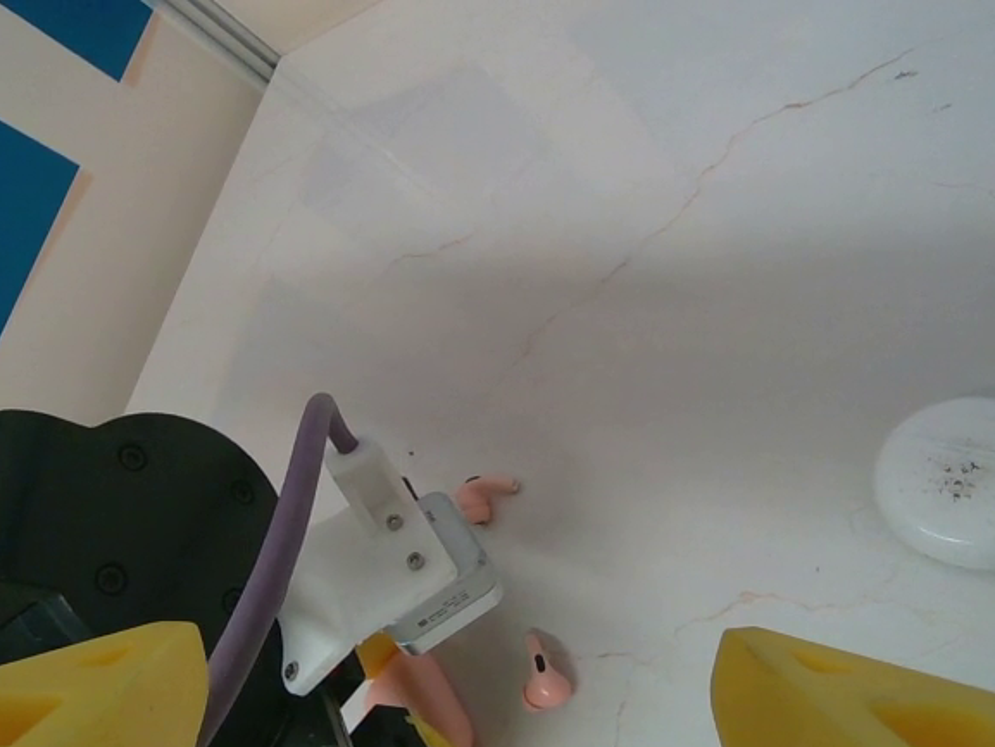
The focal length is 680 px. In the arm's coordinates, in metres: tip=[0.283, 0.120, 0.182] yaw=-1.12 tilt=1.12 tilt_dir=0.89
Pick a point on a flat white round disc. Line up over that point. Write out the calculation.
Flat white round disc: pixel (945, 482)
Spot straight below the gripper: (822, 723)
Error right in the picture ≈ 0.053 m
Error up in the picture ≈ 0.059 m
Picture right, in the arm's axes = (cos(yaw), sin(yaw)) = (cos(-1.12), sin(-1.12)) = (0.436, -0.900)
Picture up, in the arm's axes = (-sin(yaw), cos(yaw)) = (0.900, 0.436)
Move = error right × picture right + error up × picture up = 0.053 × (0.436, -0.900) + 0.059 × (0.900, 0.436) = (0.076, -0.022) m
New position = tip + move = (0.283, 0.120) + (0.076, -0.022) = (0.359, 0.098) m
Distance to move = √(0.076² + (-0.022)²) = 0.079 m
Lined up already (within 0.02 m)? 0.079 ≥ 0.02, so no
